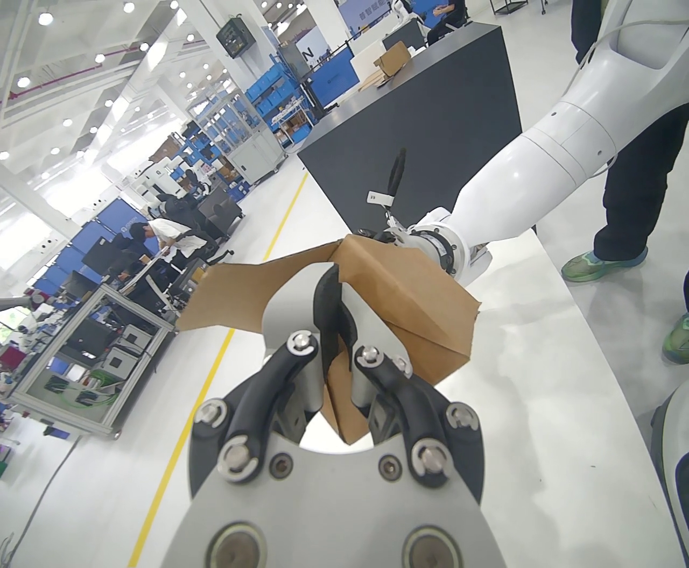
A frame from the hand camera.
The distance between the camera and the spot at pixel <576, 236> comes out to 1.09 m.
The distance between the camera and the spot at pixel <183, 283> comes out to 2.71 m.
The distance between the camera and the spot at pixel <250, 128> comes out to 5.17 m.
